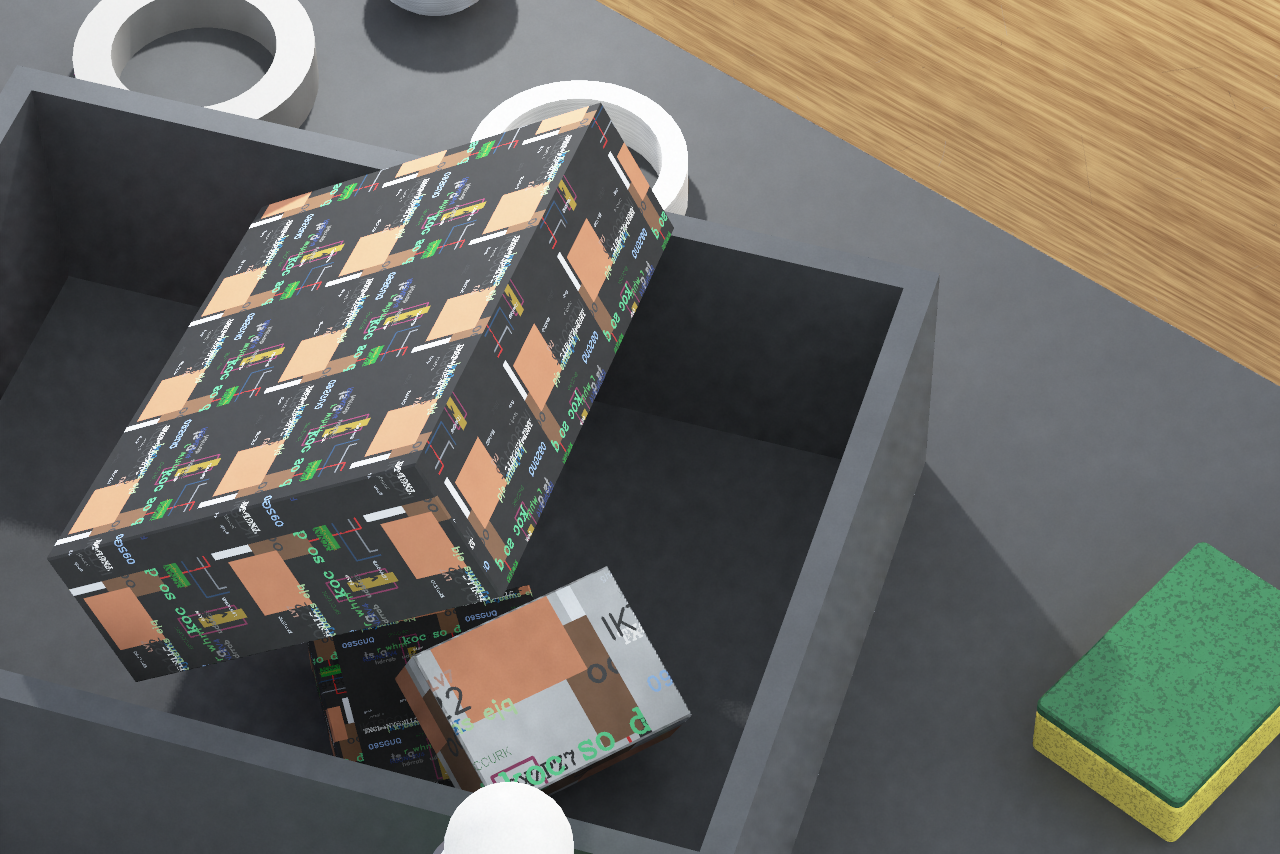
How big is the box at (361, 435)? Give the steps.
Actual size ≈ 25.7 cm
Endpoints: (223, 661), (557, 116)
Size in the image = √((557 - 223)² + (661 - 116)²) = 639 px
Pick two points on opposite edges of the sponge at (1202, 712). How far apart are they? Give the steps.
Actual size ≈ 7.6 cm
Endpoints: (1113, 627), (1252, 760)
Size in the image = √((1252 - 1113)² + (760 - 627)²) = 192 px
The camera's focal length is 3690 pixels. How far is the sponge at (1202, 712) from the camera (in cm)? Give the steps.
Depth = focal length × actual size / size in the image = 3690 × 7.6 / 192 = 146.1 cm
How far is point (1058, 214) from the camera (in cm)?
218.0
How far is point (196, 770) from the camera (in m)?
1.341
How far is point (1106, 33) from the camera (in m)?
2.049
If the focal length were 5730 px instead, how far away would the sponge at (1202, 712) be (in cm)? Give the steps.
Depth = focal length × actual size / size in the image = 5730 × 7.6 / 192 = 226.8 cm
